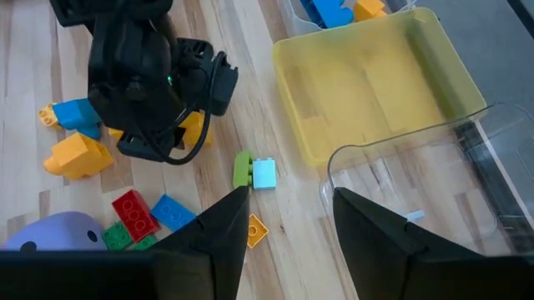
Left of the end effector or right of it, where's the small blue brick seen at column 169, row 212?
left
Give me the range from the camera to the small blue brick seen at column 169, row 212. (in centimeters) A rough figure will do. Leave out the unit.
37
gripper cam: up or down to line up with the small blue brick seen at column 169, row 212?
down
